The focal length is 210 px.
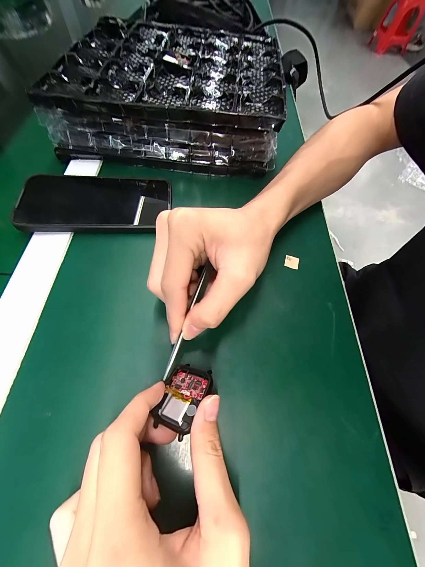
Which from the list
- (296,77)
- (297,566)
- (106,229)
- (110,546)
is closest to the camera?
(110,546)

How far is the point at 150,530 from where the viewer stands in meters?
0.095

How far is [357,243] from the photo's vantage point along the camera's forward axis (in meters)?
1.257

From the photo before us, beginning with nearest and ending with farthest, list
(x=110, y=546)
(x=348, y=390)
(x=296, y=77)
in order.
(x=110, y=546) → (x=348, y=390) → (x=296, y=77)

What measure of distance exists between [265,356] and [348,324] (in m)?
0.091

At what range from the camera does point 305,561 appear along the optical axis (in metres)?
0.139

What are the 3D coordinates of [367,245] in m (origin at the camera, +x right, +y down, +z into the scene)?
(0.896, -0.220, 1.237)

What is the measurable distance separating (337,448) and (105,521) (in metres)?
0.163

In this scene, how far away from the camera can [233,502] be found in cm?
11.6

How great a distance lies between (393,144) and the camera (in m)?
0.285

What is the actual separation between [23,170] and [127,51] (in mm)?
821

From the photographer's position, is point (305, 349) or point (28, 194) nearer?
point (305, 349)

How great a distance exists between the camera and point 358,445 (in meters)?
0.165

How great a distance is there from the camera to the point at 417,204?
4.572 ft

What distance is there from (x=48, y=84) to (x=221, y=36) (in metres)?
0.272

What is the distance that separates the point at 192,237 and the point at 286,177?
0.137 metres

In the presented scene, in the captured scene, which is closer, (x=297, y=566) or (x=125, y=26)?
(x=297, y=566)

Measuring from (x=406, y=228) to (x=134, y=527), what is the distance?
1664mm

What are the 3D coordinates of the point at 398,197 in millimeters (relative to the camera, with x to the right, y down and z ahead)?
(1227, -569, 1406)

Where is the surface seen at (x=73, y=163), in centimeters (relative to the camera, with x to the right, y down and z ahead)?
(-19.2, -16.6, 29.5)

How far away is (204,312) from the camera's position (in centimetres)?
15.3

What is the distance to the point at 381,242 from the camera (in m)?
1.226
